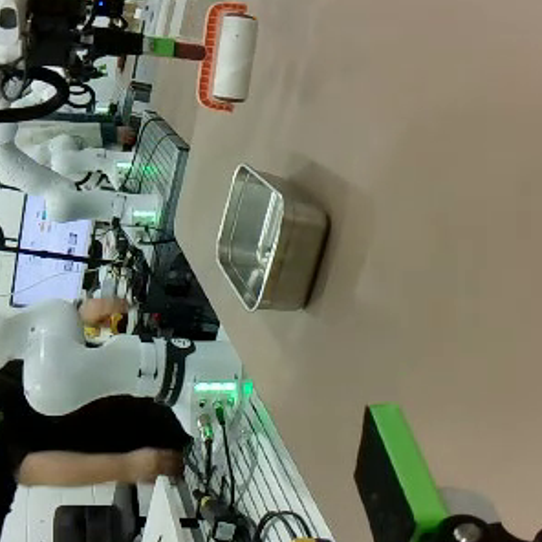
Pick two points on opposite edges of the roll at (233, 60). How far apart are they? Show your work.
Actual size ≈ 10.8 cm
Endpoints: (227, 99), (241, 12)
Size in pixels = √((241 − 227)² + (99 − 12)²) = 88 px
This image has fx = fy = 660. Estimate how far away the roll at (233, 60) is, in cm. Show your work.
Distance = focal length × actual size ÷ size in pixels = 660 × 10.8 ÷ 88 = 81.0 cm
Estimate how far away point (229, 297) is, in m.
0.921
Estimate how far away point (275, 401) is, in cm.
71.3
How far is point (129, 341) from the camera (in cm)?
117.8
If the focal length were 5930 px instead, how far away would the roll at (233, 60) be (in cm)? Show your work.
Distance = focal length × actual size ÷ size in pixels = 5930 × 10.8 ÷ 88 = 727.8 cm
